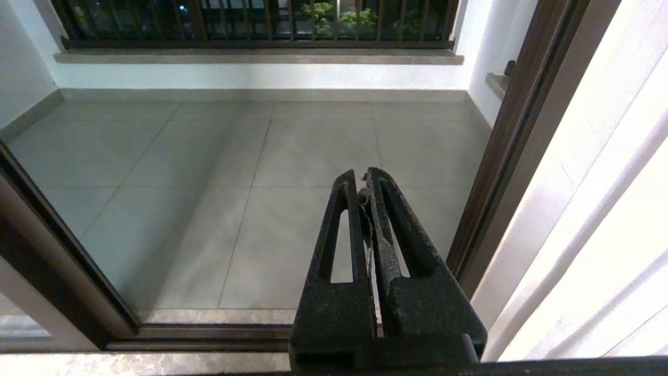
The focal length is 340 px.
Between the point at <469, 285> and the point at <627, 124>, the greater distance from the camera belongs to the point at <469, 285>.
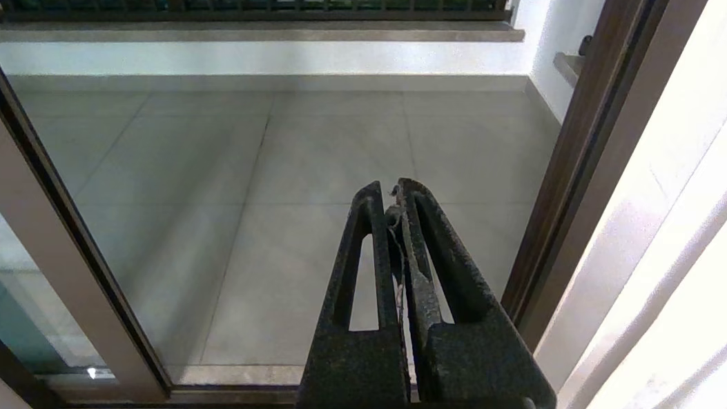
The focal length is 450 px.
Between the point at <685, 44> and the floor track at <187, 398>, the greater distance from the camera belongs to the floor track at <187, 398>.
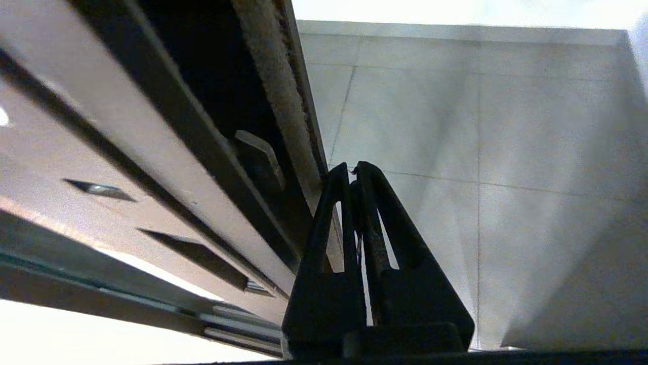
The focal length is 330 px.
Between the point at <631, 290> and the point at <375, 111>, the greater distance from the camera belongs to the point at <375, 111>.
